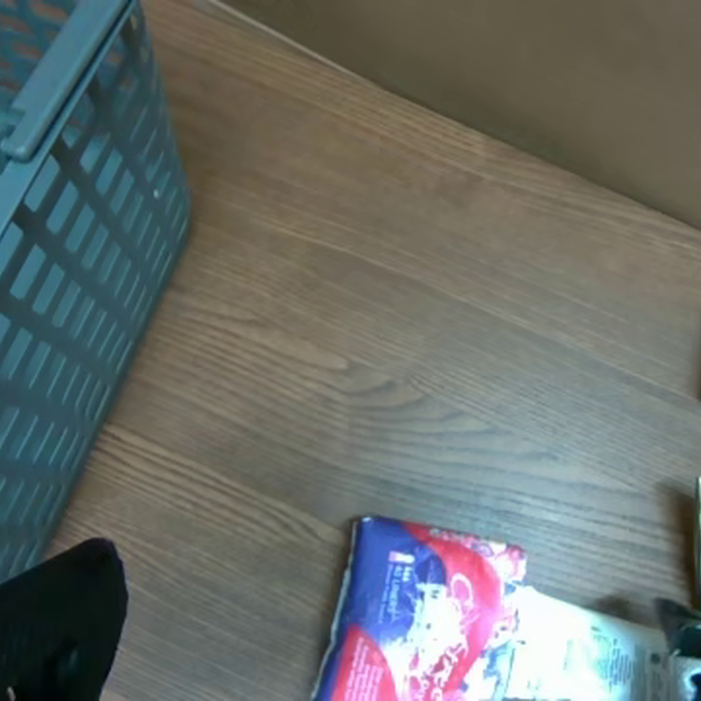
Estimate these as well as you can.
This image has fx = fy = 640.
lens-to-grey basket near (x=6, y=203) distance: 25.0 centimetres
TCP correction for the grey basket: left: 17.4 centimetres; up: 1.5 centimetres
